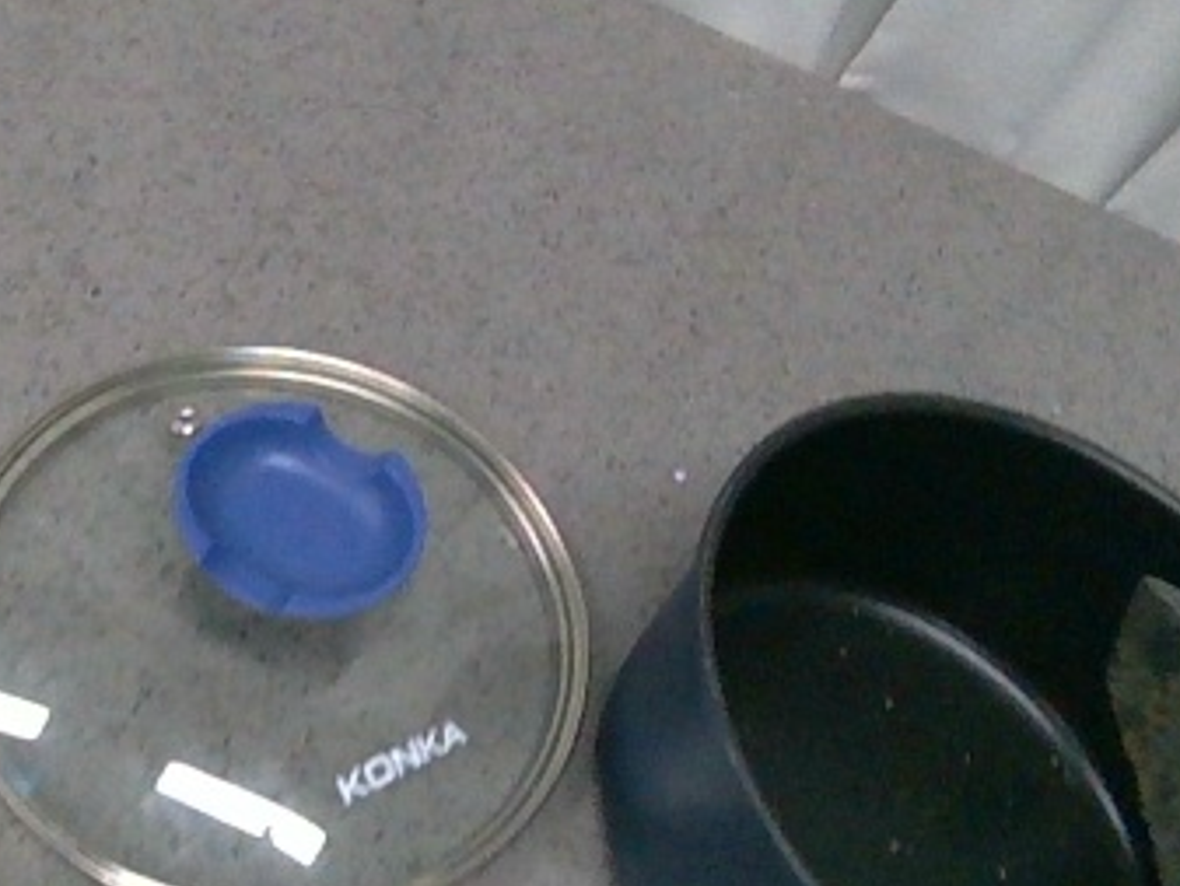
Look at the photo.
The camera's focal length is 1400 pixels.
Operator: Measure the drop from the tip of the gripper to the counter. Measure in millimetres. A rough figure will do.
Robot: 239 millimetres
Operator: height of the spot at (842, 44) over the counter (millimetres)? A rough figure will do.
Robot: 17 millimetres
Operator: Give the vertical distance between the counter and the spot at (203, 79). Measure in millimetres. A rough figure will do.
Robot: 0 millimetres
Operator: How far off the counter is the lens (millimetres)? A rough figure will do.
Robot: 323 millimetres
